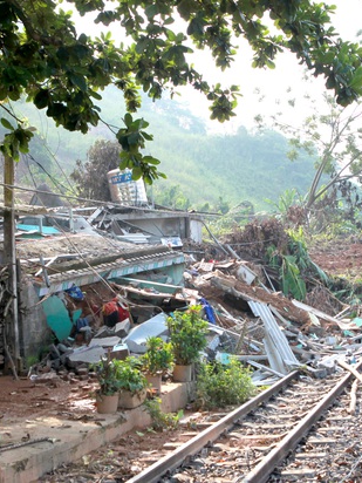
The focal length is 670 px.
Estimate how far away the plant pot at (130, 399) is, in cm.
925.0
